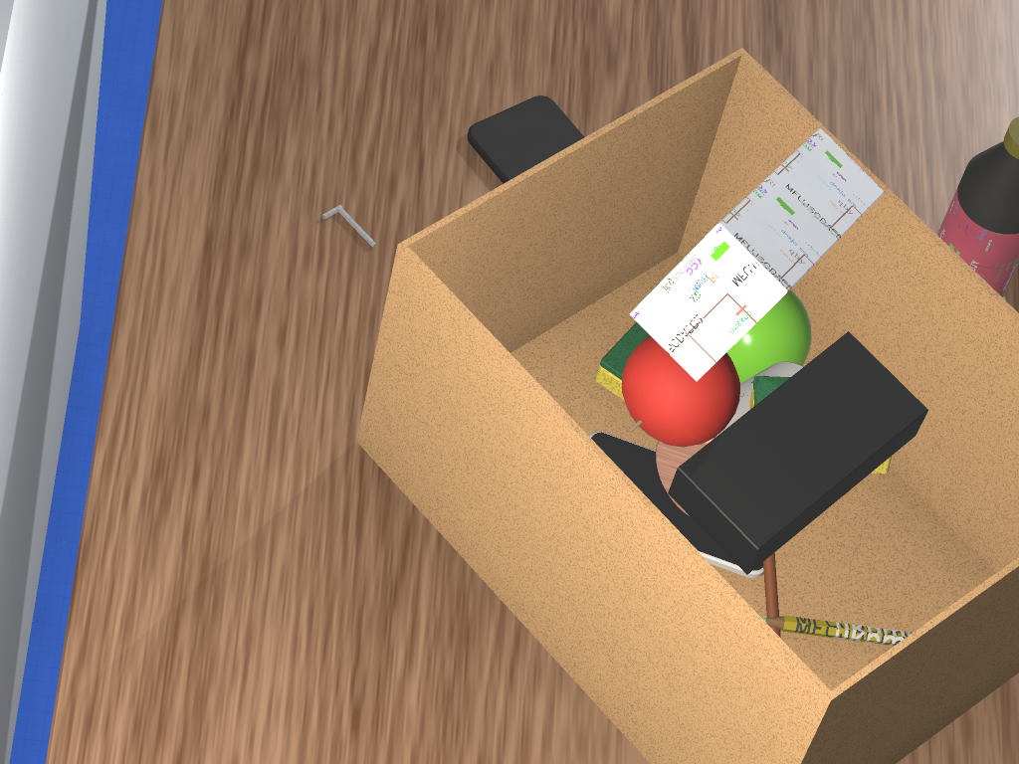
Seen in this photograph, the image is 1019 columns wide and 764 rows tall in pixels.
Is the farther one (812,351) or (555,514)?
(812,351)

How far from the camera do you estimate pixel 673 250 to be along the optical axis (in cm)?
232.0

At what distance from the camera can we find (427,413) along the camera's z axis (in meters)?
2.09

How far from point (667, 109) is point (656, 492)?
0.860 ft

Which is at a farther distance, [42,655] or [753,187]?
[42,655]

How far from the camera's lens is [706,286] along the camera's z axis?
196.3 cm

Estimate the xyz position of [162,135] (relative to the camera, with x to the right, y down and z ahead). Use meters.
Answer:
(-0.249, -0.177, 2.320)

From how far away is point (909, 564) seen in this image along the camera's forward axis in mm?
2201

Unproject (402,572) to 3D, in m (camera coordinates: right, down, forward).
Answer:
(-0.071, 0.126, 2.137)

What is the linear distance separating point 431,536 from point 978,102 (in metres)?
0.60

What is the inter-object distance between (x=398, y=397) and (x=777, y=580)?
0.949 ft

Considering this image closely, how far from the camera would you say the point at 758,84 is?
7.070 feet

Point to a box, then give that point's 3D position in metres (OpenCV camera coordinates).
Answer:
(797, 452), at (0.178, 0.043, 1.993)

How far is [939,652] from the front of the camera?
1.97 meters

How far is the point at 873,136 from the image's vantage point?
2.43 meters

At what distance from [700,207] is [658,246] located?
43 mm

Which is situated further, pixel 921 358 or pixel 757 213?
pixel 921 358

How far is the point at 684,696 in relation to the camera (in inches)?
78.95

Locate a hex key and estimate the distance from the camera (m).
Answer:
(350, 222), 2.297 m
